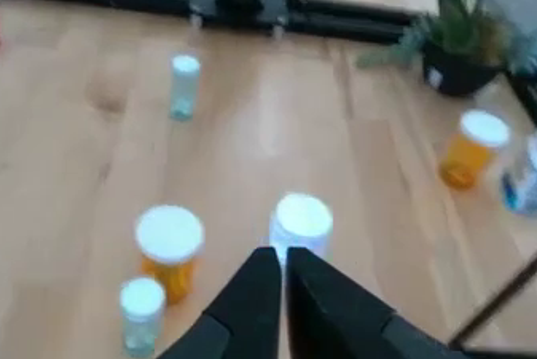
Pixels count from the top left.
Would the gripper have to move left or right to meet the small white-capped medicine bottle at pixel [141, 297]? left
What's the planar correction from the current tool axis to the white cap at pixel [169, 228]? 0.053 m to the left, 0.093 m down
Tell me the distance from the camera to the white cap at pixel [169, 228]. approx. 0.350 m
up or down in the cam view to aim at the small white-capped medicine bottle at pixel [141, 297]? down
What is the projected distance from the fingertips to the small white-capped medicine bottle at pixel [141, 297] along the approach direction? approx. 0.175 m
